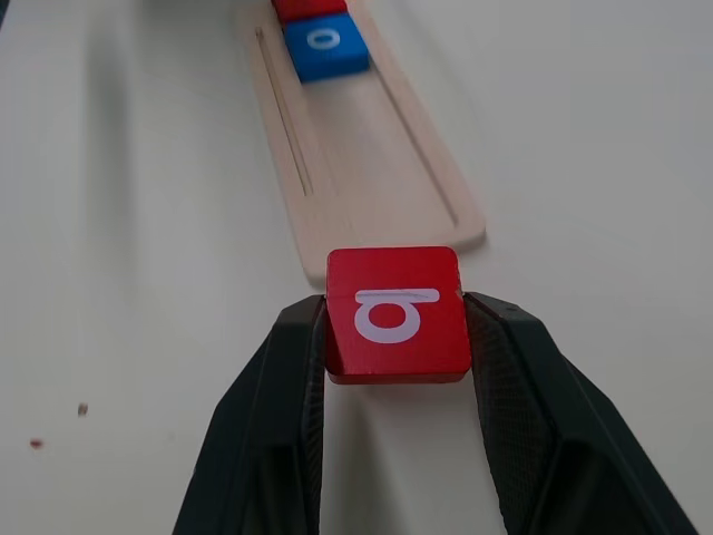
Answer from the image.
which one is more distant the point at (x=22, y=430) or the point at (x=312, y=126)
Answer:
The point at (x=312, y=126)
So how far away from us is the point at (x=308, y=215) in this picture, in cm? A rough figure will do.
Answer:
15 cm
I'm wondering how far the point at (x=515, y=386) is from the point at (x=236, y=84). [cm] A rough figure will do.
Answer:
17 cm
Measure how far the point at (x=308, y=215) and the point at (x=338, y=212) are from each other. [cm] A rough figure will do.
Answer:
1 cm
